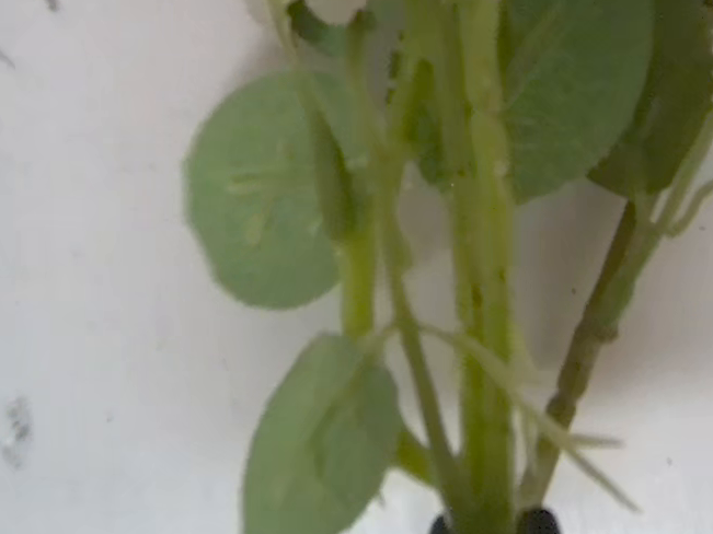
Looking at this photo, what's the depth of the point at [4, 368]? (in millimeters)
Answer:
Looks like 130 mm.
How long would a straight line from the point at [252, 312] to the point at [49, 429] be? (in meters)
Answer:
Close to 0.035 m.
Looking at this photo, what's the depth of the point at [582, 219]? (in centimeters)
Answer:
11.6 cm from the camera.
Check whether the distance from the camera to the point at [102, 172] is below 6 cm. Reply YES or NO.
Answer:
NO
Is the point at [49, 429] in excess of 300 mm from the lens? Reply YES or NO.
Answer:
NO
